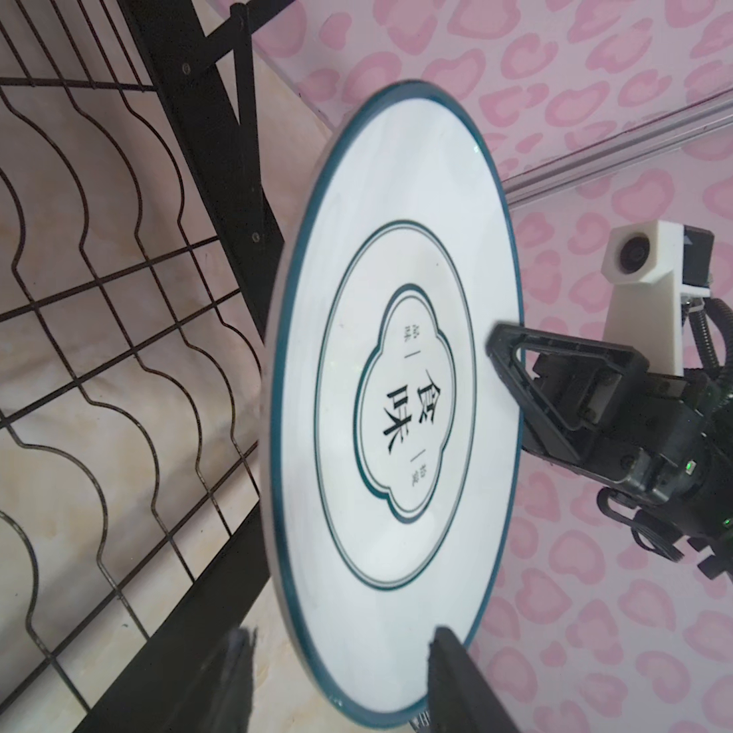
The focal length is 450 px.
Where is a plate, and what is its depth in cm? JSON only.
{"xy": [396, 422], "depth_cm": 16.5}
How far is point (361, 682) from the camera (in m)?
0.131
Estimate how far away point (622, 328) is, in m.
0.268
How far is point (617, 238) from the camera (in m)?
0.266
